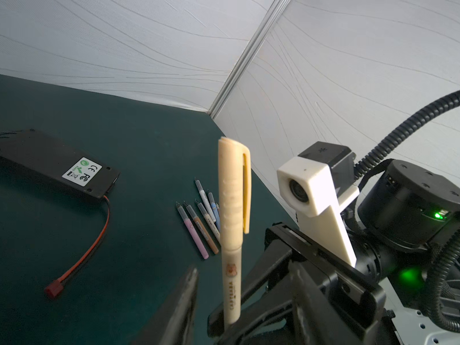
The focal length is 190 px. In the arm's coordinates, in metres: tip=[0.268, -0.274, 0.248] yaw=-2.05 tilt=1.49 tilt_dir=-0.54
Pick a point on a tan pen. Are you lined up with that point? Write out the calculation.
Tan pen: at (231, 269)
Spot straight below the gripper: (240, 278)
Gap right in the picture ≈ -0.007 m
Gap up in the picture ≈ 0.002 m
Picture right, in the arm's axes = (cos(yaw), sin(yaw)) = (cos(-2.05), sin(-2.05)) = (-0.461, -0.887)
Picture up, in the arm's axes = (-sin(yaw), cos(yaw)) = (0.887, -0.461)
Move = gap right × picture right + gap up × picture up = -0.007 × (-0.461, -0.887) + 0.002 × (0.887, -0.461) = (0.005, 0.005) m
New position = tip + move = (0.268, -0.274) + (0.005, 0.005) = (0.273, -0.269) m
Distance to move = √(0.005² + 0.005²) = 0.007 m
Lined up (within 0.02 m)? 0.007 < 0.02, so yes
